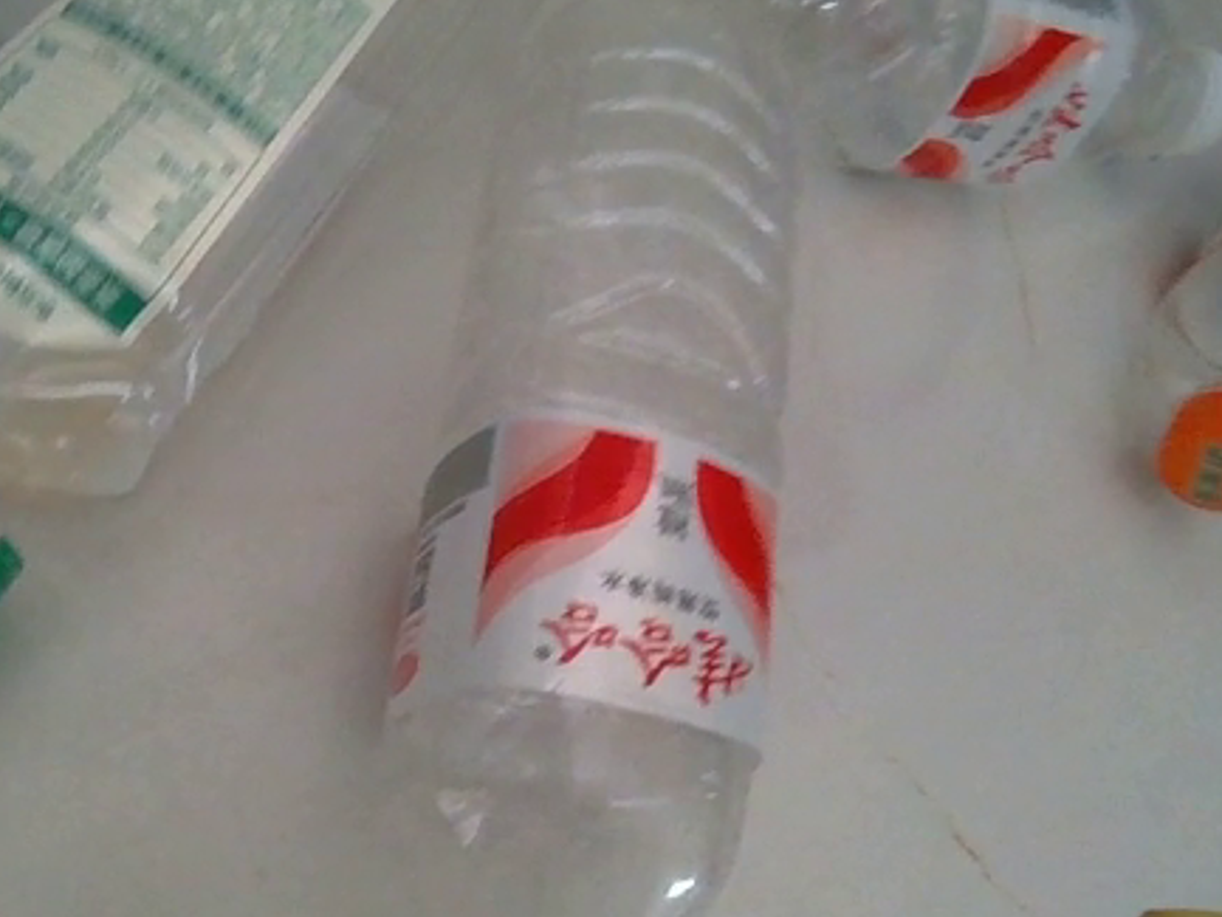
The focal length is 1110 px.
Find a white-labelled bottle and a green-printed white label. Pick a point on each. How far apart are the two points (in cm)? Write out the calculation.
White-labelled bottle: at (585, 630), depth: about 16.8 cm
Green-printed white label: at (52, 201), depth: about 15.7 cm
Gap across the image: about 9.8 cm
Depth gap = 16.8 - 15.7 = 1.1 cm
Total distance = sqrt(gap across the image^2 + depth gap^2) = sqrt(9.8^2 + 1.1^2) = 9.9 cm
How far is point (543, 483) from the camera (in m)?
0.175
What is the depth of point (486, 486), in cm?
17.7
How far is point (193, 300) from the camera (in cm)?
16.8
